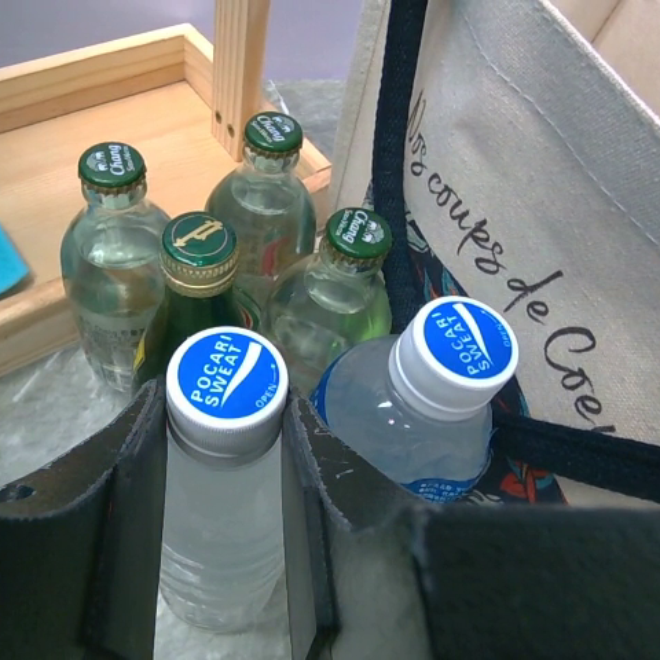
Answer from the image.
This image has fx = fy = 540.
With y growing downward, would a filter keeping objects whose y is greater than the y of the green beverage bottle near 329,301 keep the blue-capped bottle near 417,420?
Answer: Yes
Would the camera flash's light be weaker by the time it reached the green beverage bottle near 329,301 than at the blue-capped bottle near 417,420?
Answer: Yes
